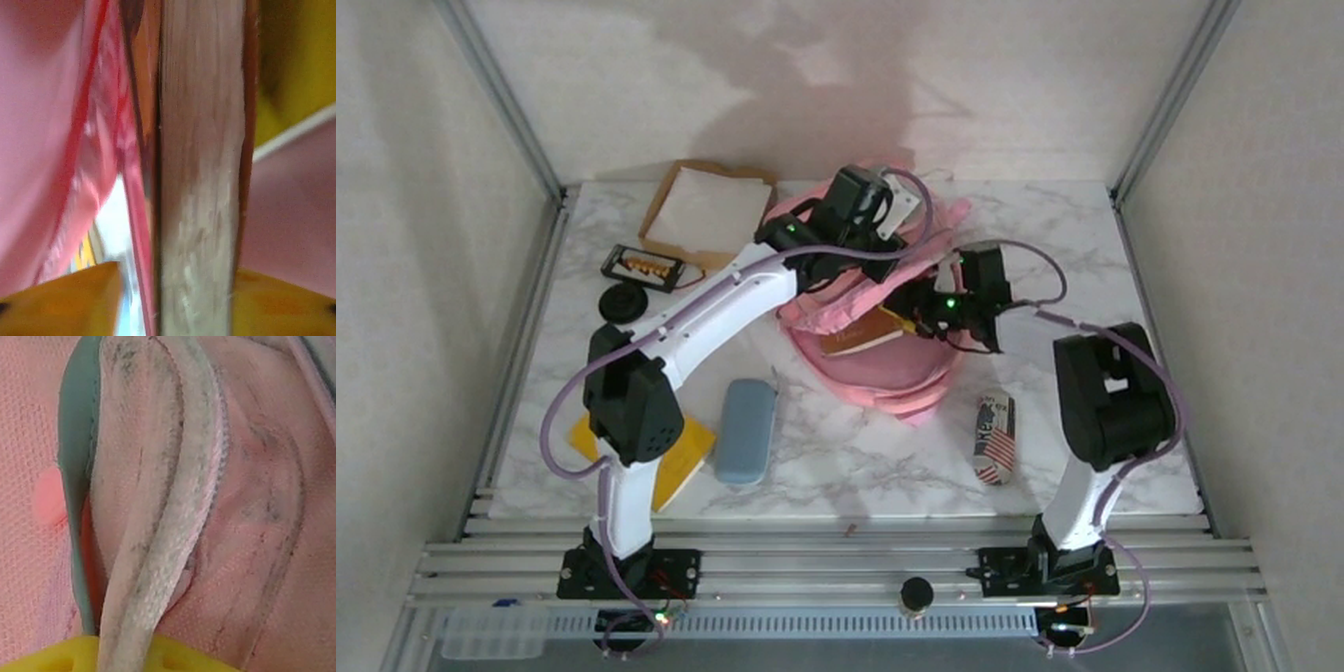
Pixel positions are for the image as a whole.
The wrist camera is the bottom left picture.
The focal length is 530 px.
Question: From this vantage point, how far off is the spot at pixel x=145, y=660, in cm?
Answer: About 8.2 cm.

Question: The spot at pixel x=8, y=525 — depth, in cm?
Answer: About 11.7 cm.

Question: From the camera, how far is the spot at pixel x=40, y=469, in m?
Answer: About 0.114 m.

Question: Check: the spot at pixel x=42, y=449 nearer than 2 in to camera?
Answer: Nope.

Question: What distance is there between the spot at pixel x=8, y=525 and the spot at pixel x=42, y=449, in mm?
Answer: About 19 mm.

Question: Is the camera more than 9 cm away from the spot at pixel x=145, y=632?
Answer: Nope.

